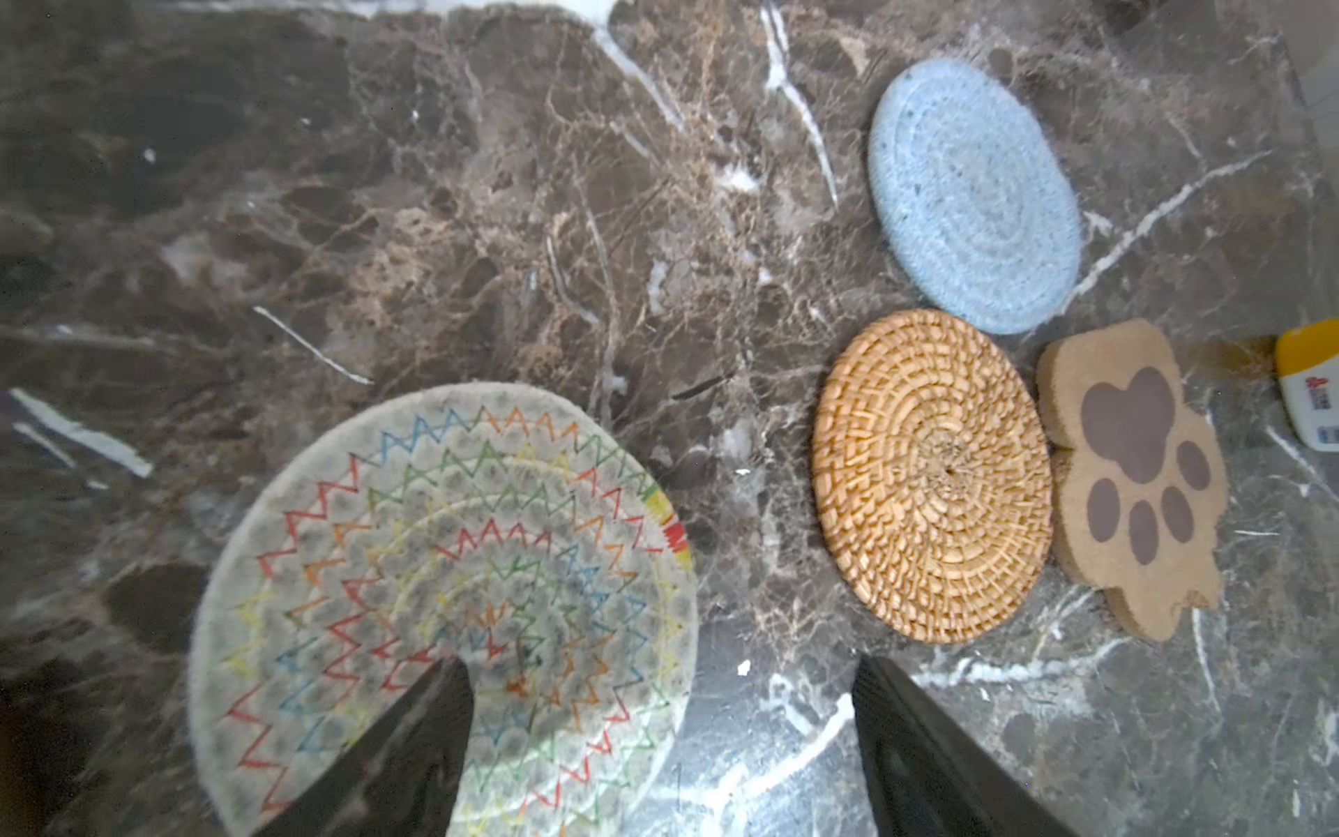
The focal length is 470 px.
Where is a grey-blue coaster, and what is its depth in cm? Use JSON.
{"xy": [973, 193], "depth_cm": 18.4}
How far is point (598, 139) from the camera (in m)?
0.139
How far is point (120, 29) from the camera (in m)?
0.103
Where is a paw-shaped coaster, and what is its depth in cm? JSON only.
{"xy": [1141, 475], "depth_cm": 19.6}
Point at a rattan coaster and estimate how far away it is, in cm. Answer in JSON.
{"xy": [932, 466], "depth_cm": 16.1}
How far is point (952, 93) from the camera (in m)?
0.187
